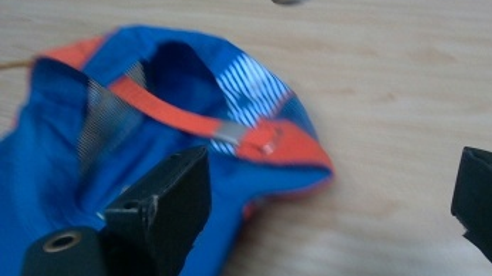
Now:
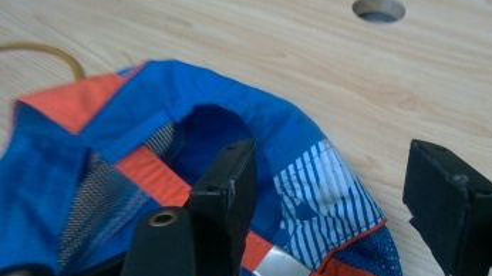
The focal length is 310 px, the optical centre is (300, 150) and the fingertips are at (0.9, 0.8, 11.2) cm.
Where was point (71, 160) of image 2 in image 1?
[74, 103]
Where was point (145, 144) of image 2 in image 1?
[128, 75]
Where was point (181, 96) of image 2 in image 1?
[146, 43]
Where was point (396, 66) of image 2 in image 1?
[306, 27]
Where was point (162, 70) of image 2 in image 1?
[131, 30]
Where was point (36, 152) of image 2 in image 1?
[48, 100]
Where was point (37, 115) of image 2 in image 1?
[49, 70]
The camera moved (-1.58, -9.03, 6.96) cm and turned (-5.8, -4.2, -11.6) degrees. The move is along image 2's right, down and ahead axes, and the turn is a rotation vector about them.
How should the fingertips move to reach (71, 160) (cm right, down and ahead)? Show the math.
In image 1: (74, 103)
Lens distortion: small
Without the rotation = (74, 103) rotated by (5.8, 4.2, 11.6) degrees = (118, 32)
Disparity in y = 32 - 160 = -128 px
Pixels from centre = 32 - 150 = -118 px
Depth = (focal length * move down - pixels from centre * move ahead) / disparity = (310 * (-9.03) - (-118) * 6.96) / (-128) = (-2799.3 - (-821.28)) / (-128) = -1978.02 / (-128) = 15.5 cm
Right of the camera ~ -11.6 cm
Down from the camera ~ 0.5 cm
Offset = (right, down, depth) - fingertips = (-11.6, 0.5, 15.5) - (0.9, 0.8, 11.2) = (-12.5, -0.3, 4.3) cm
Between the fingers? no
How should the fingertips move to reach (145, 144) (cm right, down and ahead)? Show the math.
In image 1: (128, 75)
Lens distortion: small
Without the rotation = (128, 75) rotated by (5.8, 4.2, 11.6) degrees = (173, 13)
Disparity in y = 13 - 144 = -131 px
Pixels from centre = 13 - 150 = -137 px
Depth = (focal length * move down - pixels from centre * move ahead) / disparity = (310 * (-9.03) - (-137) * 6.96) / (-131) = (-2799.3 - (-953.52)) / (-131) = -1845.78 / (-131) = 14.1 cm
Right of the camera = (x - centre x) * depth / focal length = (145 - 300) * 14.1 / 310 = -7.0 cm
Down from the camera = (y - centre y) * depth / focal length = (144 - 150) * 14.1 / 310 = -0.3 cm
Offset = (right, down, depth) - fingertips = (-7.0, -0.3, 14.1) - (0.9, 0.8, 11.2) = (-7.9, -1.1, 2.9) cm
Between the fingers? no
